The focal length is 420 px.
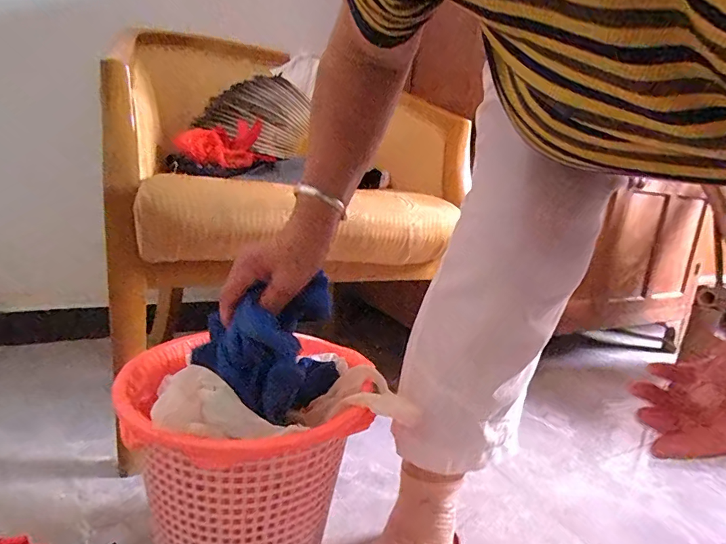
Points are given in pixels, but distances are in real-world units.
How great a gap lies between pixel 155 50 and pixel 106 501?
0.87 meters

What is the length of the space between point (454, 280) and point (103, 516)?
53.2 cm

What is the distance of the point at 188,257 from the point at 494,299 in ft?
1.27

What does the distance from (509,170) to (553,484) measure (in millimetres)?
578

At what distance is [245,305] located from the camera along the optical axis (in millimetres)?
402

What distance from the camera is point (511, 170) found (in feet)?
1.23

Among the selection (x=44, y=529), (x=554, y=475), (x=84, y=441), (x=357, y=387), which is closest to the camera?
(x=357, y=387)

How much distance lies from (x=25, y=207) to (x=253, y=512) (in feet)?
3.55

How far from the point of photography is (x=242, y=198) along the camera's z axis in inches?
23.34

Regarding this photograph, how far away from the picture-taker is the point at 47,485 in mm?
553

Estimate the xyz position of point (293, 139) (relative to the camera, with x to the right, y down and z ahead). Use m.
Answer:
(-0.158, -0.299, 0.944)

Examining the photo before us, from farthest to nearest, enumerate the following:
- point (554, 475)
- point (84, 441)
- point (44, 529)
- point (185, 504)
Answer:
point (554, 475) → point (84, 441) → point (44, 529) → point (185, 504)

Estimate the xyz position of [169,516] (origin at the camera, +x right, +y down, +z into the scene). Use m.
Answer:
(-0.175, 0.221, 0.374)

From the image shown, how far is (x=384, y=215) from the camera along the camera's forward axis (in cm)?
67.4

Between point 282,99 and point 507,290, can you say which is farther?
point 282,99

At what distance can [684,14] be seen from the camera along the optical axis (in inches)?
6.28

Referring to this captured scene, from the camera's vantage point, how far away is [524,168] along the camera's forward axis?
0.36 metres

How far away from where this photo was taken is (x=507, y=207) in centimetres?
36.5

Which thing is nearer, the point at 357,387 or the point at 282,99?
the point at 357,387

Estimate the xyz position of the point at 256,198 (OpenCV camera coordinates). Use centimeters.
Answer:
(-15.3, -10.6, 59.9)

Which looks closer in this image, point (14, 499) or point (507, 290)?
point (507, 290)

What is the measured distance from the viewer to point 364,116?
422 mm

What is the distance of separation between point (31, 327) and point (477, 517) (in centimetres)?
107.4
